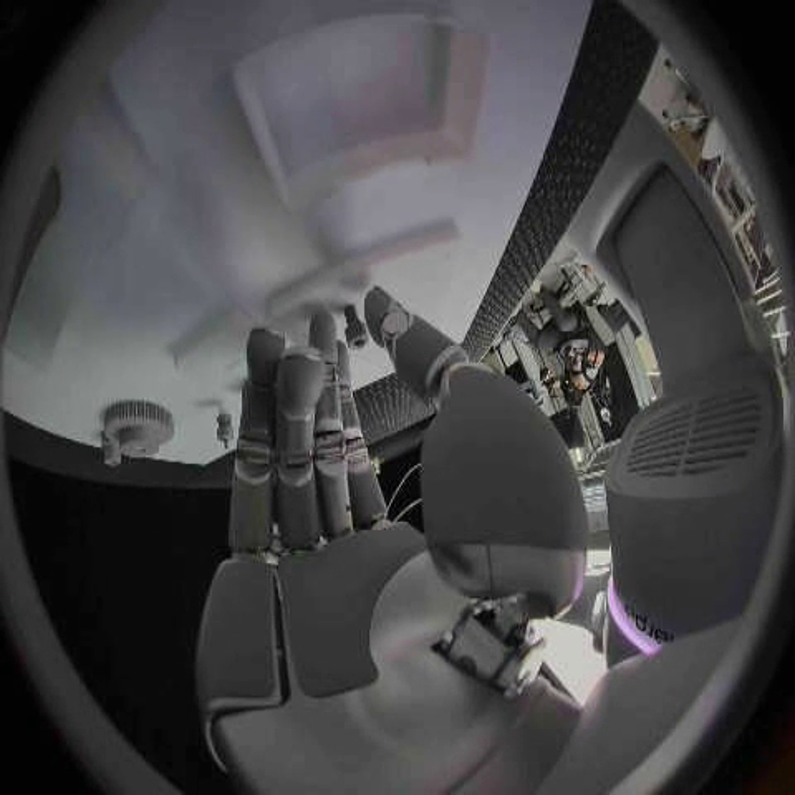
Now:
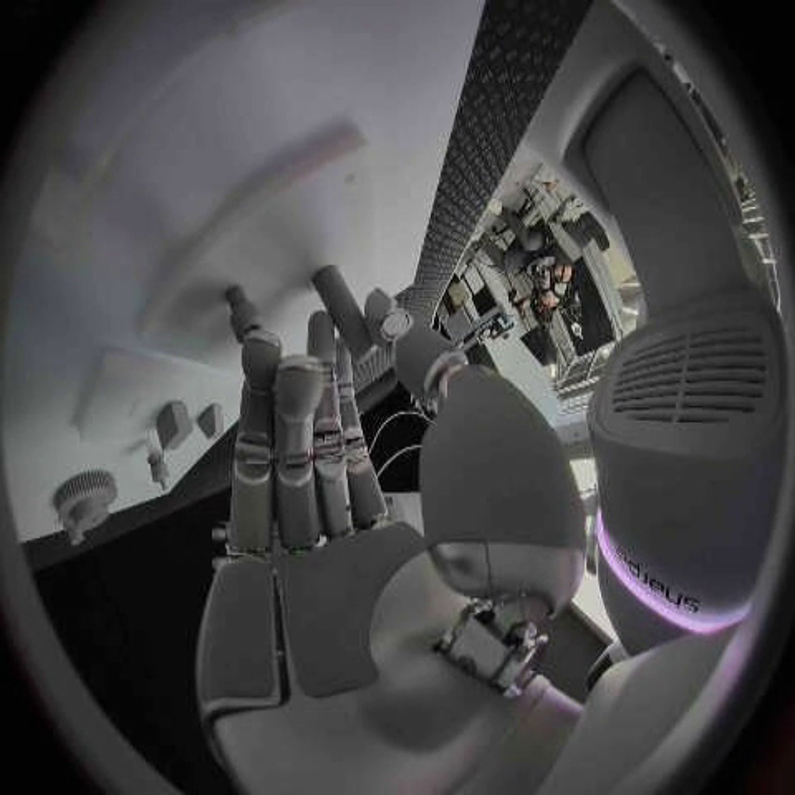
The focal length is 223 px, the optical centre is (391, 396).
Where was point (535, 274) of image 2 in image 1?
[568, 356]
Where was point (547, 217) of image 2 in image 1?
[583, 300]
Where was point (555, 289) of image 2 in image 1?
[586, 372]
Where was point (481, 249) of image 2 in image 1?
[517, 324]
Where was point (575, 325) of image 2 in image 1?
[604, 410]
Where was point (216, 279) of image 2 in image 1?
[341, 293]
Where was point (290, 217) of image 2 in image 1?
[403, 269]
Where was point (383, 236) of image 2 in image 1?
[453, 299]
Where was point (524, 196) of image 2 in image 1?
[562, 277]
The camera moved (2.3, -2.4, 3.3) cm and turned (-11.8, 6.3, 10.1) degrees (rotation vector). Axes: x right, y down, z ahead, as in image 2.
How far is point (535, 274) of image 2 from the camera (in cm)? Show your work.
Match in image 1: (568, 356)
Lens distortion: too large to triangulate
Depth by eye ≈ 210.1 cm
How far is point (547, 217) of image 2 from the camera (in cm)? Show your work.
Match in image 1: (583, 300)
Lens distortion: too large to triangulate
Depth by eye ≈ 172.4 cm
